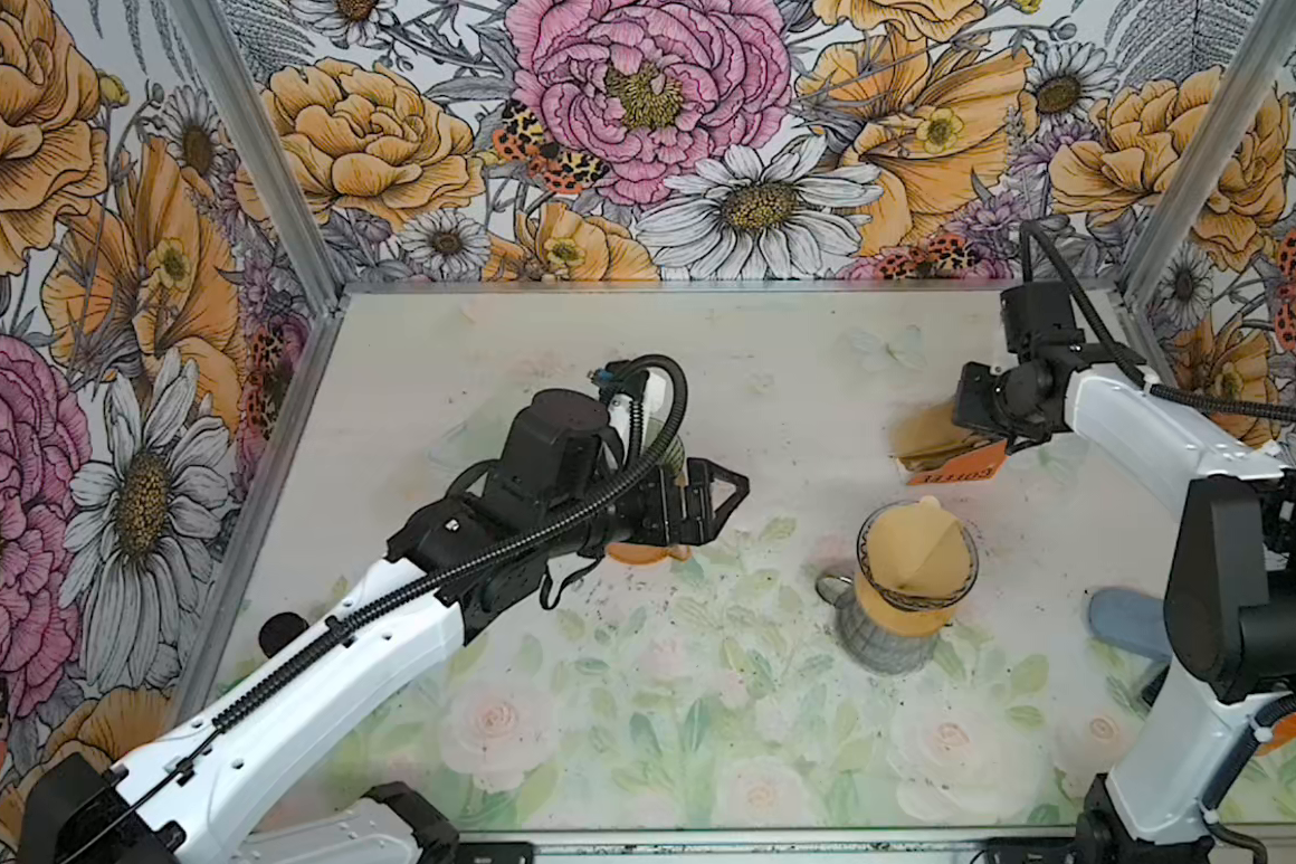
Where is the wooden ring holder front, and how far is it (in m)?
(888, 616), 0.809 m
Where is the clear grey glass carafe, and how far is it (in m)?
(869, 645), 0.856 m
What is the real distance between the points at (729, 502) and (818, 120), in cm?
58.3
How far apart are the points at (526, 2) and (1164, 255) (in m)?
0.932
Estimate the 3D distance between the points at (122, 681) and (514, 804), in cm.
40.3
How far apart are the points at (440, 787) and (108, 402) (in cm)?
48.8
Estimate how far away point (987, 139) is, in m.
1.102
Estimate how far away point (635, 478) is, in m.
0.531
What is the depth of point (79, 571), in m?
0.777
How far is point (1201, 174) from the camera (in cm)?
111.7
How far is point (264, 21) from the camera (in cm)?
98.2
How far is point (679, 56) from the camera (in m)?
1.018
